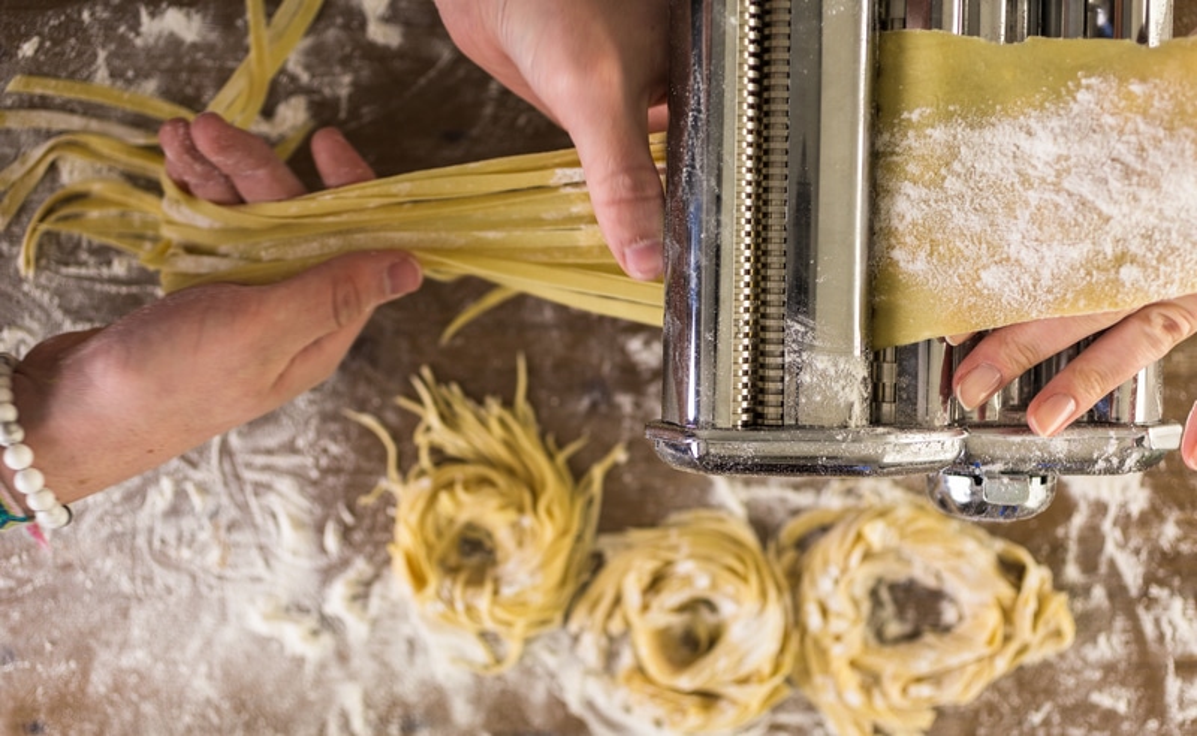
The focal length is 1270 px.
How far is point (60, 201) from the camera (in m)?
0.566
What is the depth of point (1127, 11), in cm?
41.2
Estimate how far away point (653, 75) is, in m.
0.462
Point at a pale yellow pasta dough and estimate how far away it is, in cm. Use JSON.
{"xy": [491, 519], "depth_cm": 56.7}
